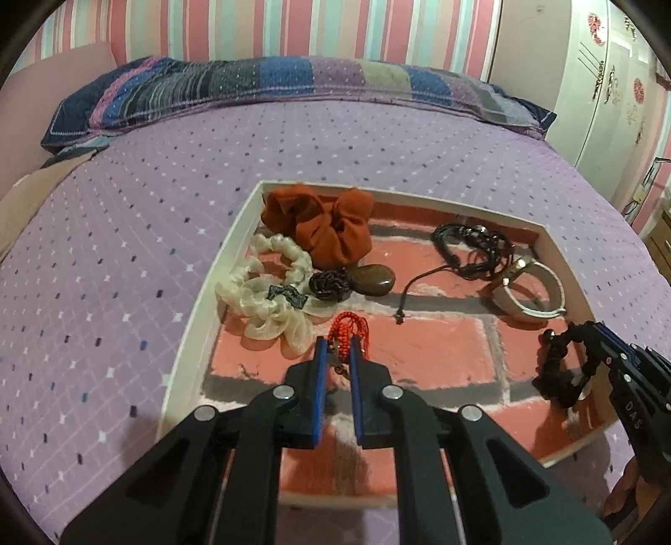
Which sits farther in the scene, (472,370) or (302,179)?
(302,179)

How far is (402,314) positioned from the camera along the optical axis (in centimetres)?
18.2

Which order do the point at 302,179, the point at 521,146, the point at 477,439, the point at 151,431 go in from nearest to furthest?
the point at 477,439 → the point at 151,431 → the point at 302,179 → the point at 521,146

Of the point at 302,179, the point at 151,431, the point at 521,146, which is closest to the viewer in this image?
the point at 151,431

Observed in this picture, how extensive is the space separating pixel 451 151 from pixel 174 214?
0.483m

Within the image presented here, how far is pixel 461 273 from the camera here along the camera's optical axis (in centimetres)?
21.4

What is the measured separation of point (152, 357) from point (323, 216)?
6.49 inches

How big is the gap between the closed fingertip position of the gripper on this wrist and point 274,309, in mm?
44

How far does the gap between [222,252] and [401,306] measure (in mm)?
134

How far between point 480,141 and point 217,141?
0.637 m

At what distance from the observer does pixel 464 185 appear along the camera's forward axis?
0.332 metres

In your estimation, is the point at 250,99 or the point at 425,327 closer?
the point at 425,327

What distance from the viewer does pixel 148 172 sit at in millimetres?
324

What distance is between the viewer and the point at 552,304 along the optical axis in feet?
0.591

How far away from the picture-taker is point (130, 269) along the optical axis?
194 millimetres

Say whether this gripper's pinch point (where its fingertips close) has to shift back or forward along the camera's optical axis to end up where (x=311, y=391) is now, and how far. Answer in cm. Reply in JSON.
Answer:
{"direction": "back", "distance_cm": 5.3}

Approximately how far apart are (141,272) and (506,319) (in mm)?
332

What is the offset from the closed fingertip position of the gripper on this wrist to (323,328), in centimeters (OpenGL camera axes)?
(-0.8, -0.1, -4.1)

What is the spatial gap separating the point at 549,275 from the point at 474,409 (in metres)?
0.205

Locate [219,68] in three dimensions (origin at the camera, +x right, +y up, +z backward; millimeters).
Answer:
(-393, 699, -599)

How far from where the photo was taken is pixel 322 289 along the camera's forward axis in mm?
172

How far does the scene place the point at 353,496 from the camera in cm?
10.0

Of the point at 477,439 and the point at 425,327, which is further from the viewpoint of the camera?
the point at 425,327

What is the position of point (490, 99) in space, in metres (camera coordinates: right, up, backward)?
(0.668, 0.752, -0.769)

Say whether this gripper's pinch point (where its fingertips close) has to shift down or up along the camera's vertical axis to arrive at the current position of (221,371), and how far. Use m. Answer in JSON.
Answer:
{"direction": "down", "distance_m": 0.026}

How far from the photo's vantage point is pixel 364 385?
0.265ft

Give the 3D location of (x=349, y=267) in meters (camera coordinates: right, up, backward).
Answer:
(0.011, 0.005, -0.195)
